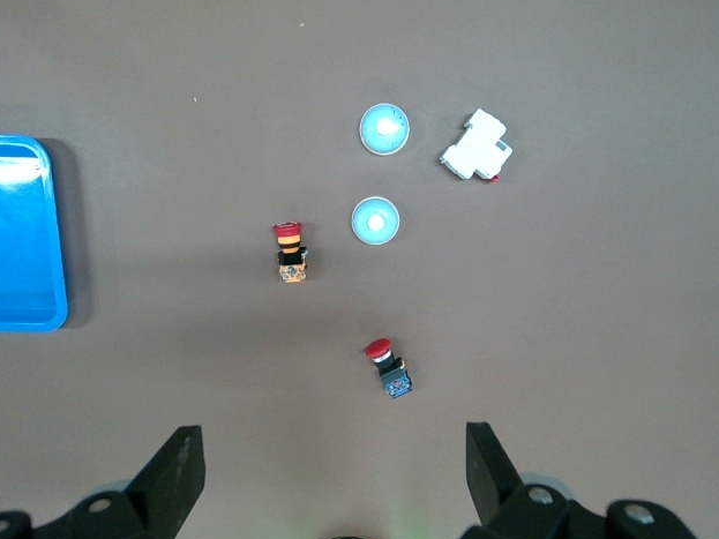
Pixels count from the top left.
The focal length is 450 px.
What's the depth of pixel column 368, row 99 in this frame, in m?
0.578 metres
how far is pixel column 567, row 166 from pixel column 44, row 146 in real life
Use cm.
70.0 centimetres
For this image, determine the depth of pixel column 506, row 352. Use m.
0.633 metres
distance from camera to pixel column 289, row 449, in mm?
673 millimetres
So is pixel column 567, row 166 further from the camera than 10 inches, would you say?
Yes
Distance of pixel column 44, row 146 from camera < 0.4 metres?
No
